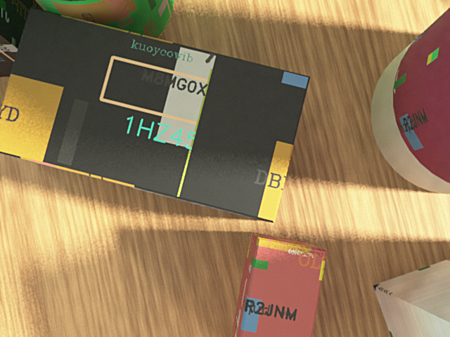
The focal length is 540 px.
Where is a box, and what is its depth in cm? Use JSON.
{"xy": [151, 114], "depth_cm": 22.7}
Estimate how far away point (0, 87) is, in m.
0.303
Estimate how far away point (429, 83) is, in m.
0.215
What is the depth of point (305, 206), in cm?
29.8
